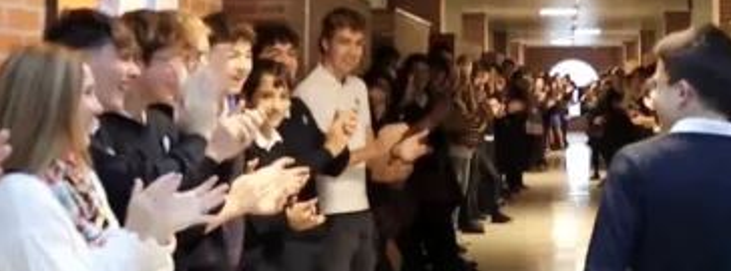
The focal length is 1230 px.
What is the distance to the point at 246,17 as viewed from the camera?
23.0 ft

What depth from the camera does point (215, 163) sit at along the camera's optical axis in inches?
142

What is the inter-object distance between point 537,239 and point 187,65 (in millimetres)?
7458

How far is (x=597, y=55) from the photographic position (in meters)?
37.4

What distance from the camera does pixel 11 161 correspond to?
8.75ft

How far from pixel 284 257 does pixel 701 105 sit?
223 cm

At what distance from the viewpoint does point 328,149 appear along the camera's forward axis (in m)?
4.57

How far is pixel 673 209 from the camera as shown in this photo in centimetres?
250

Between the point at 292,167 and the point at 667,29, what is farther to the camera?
the point at 667,29

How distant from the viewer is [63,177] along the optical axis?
276cm

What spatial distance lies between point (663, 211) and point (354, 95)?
2704 millimetres

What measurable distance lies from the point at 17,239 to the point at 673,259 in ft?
4.39

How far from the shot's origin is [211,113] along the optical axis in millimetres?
3535

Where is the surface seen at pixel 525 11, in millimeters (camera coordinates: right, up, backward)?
(2930, 2293, -22505)

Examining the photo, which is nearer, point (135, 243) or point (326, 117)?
point (135, 243)

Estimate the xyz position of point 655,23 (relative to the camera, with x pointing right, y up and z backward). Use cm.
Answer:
(592, 231, -2473)

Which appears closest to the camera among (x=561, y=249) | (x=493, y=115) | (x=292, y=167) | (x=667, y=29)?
(x=292, y=167)

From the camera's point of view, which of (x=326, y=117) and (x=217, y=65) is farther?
(x=326, y=117)

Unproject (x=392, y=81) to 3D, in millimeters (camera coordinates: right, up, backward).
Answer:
(157, 309, -7054)

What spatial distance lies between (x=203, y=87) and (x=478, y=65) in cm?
855

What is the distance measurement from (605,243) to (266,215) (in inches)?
73.9

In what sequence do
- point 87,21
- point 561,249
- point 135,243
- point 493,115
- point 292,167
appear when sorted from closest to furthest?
1. point 135,243
2. point 87,21
3. point 292,167
4. point 561,249
5. point 493,115

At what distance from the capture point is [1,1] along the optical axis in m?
3.52
